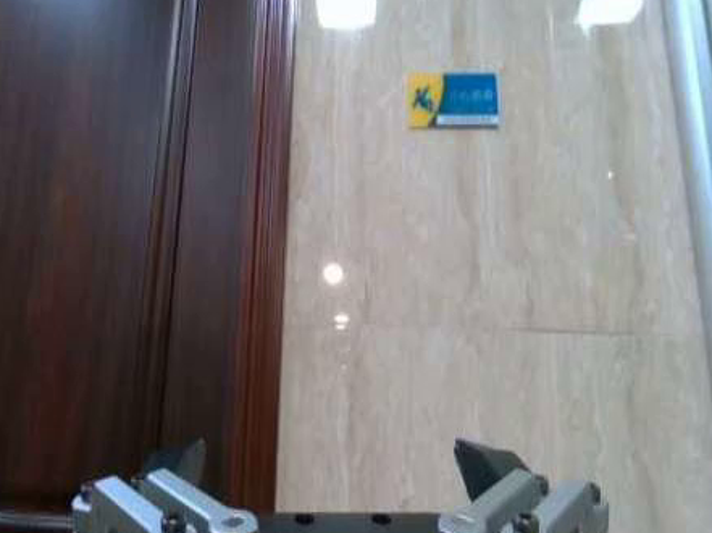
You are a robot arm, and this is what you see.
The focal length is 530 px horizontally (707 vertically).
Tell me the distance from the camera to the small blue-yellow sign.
75.2 cm

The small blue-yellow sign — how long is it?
12.7 cm

